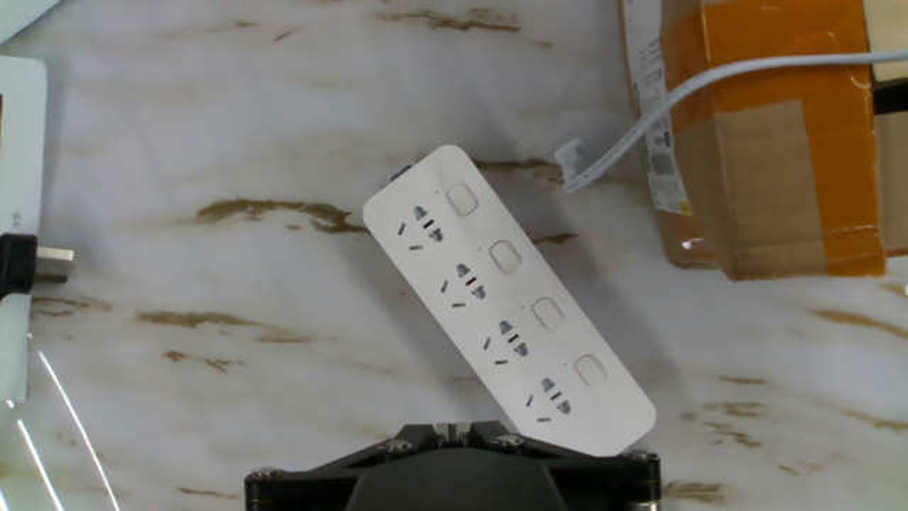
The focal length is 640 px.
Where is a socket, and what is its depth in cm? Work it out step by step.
Location: (569, 395)
Edges: (460, 350), (557, 277)
Apparent span = sqrt((557 - 460)^2 + (350 - 277)^2) = 121 px
Actual span: about 7.2 cm
Distance from the camera = focal length * actual span / apparent span = 640 * 7.2 / 121 = 38.1 cm
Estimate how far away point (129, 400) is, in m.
0.411
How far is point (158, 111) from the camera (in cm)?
40.8
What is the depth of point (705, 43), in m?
0.273
